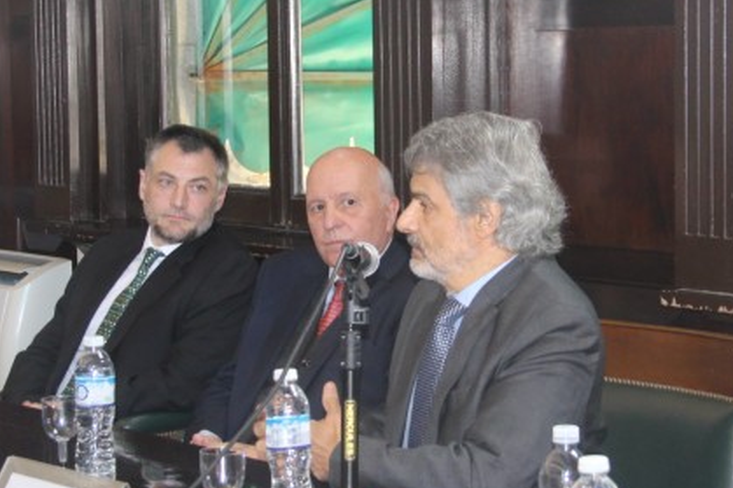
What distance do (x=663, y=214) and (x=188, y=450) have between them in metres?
1.24

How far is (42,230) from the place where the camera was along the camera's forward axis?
526cm

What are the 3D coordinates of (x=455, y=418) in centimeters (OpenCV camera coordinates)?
(13, 26, 250)

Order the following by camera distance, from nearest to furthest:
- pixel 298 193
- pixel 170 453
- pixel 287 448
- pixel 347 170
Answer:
pixel 287 448
pixel 170 453
pixel 347 170
pixel 298 193

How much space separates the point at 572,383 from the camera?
239cm

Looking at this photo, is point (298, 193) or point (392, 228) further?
point (298, 193)

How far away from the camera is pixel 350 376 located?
217cm

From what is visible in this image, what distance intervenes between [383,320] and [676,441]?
0.77 m

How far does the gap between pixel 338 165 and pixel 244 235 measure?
1.13 metres

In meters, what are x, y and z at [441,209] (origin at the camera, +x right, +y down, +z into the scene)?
(0.12, -0.05, 2.59)

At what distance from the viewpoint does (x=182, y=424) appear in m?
3.75

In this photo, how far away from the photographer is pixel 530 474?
230cm

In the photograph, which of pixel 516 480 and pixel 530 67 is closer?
pixel 516 480

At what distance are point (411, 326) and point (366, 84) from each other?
1.48 m

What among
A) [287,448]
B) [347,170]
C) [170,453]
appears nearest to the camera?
[287,448]

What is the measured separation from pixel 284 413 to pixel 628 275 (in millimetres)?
1591

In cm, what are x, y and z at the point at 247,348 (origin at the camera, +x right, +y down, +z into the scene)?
(-25, 22, 357)

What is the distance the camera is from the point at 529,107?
148 inches

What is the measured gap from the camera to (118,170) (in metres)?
4.95

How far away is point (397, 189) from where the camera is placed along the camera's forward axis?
12.8ft

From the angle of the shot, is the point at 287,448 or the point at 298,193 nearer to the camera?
the point at 287,448

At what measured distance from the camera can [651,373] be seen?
2.94m

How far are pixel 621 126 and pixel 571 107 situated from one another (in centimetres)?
14
